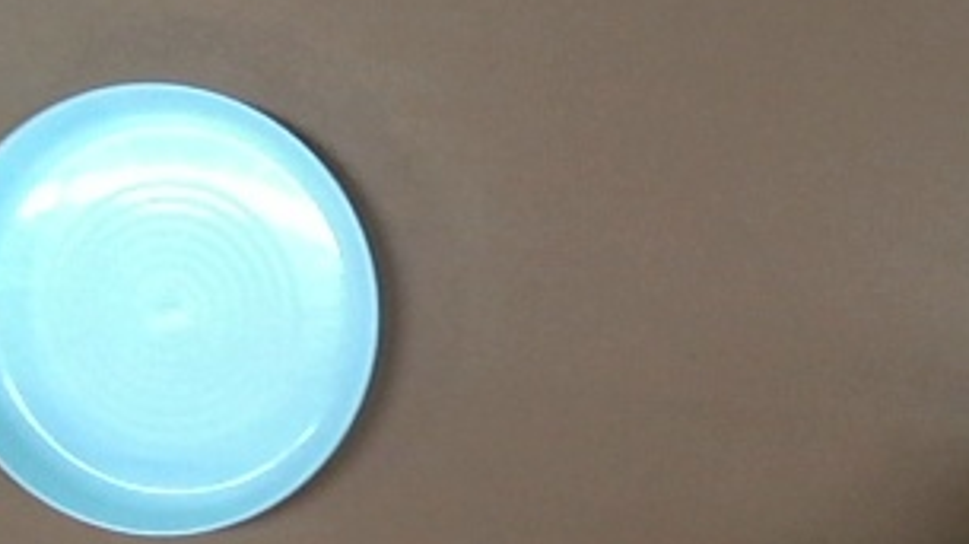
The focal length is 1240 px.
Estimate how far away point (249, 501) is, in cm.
51.4
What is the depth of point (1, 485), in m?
0.530
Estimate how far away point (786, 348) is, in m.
0.513
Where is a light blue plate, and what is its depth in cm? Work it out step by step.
Position in the image: (157, 303)
Endpoints: (155, 87), (155, 532)
Size in pixels = 532 - 87 = 445 px
Real size ~ 18.4 cm
Depth = focal length * real size / size in pixels = 1240 * 18.4 / 445 = 51.3 cm
